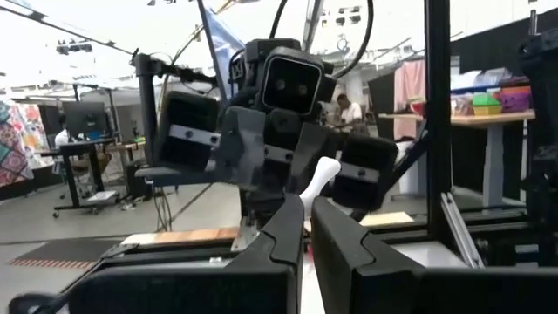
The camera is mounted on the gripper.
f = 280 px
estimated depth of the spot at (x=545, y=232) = 573 mm
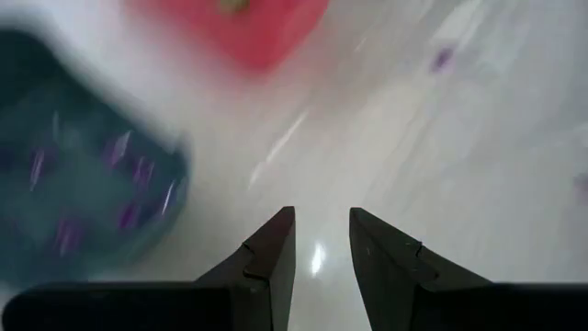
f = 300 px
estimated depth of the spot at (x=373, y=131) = 256 mm
